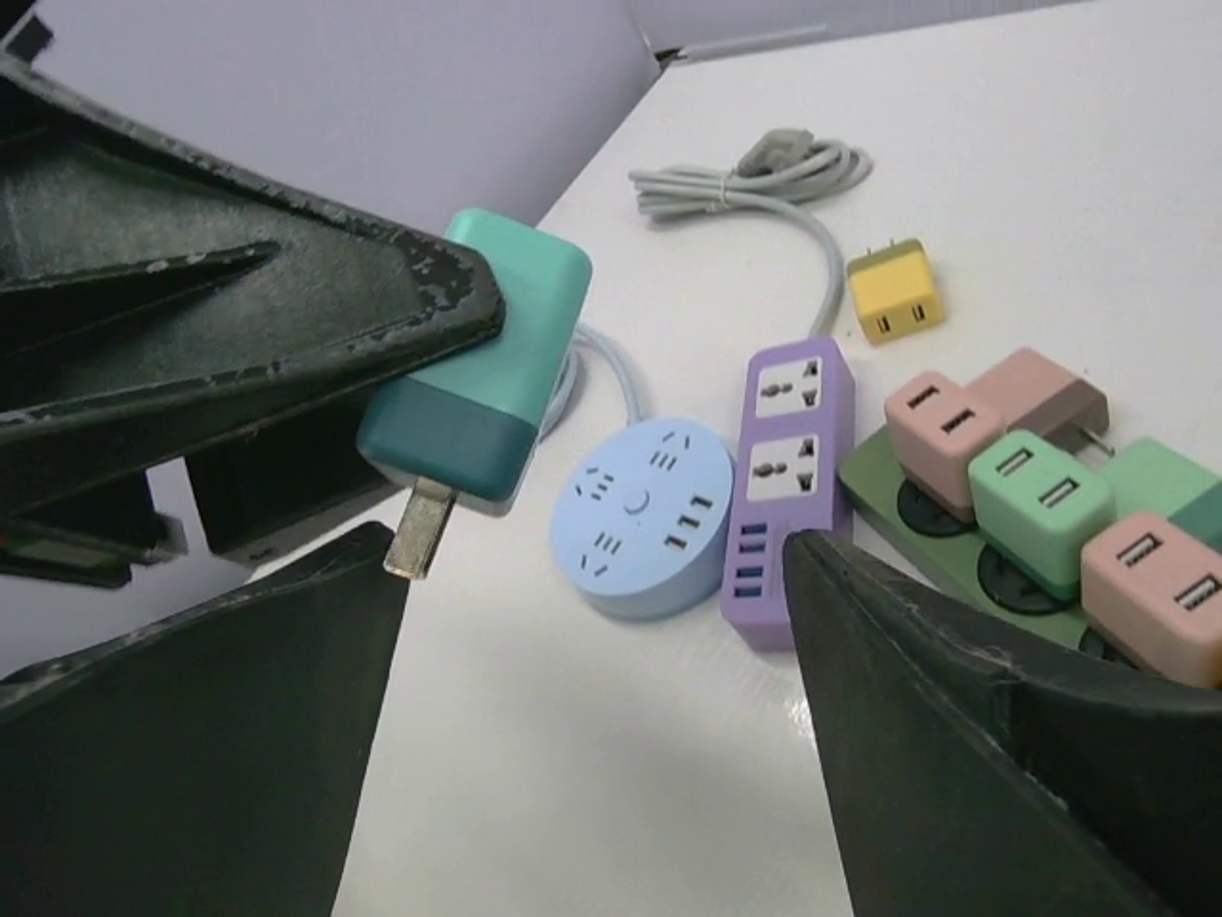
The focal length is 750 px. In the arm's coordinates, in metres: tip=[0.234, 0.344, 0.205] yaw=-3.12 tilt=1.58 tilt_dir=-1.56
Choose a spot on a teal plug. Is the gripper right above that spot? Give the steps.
Teal plug: at (451, 428)
Where the gripper would land: (593, 546)
Offset right in the picture ≈ 0.000 m
Offset up in the picture ≈ -0.004 m
Picture right, in the arm's axes = (cos(yaw), sin(yaw)) = (cos(-3.12), sin(-3.12)) = (-1.000, -0.022)
Picture up, in the arm's axes = (-sin(yaw), cos(yaw)) = (0.022, -1.000)
Move = offset right × picture right + offset up × picture up = 0.000 × (-1.000, -0.022) + (-0.004) × (0.022, -1.000) = (0.000, 0.004) m
Target = tip + move = (0.234, 0.344) + (0.000, 0.004) = (0.234, 0.348) m
Distance to move = √(0.000² + 0.004²) = 0.004 m
Lined up (within 0.02 m)? 0.004 < 0.02, so yes
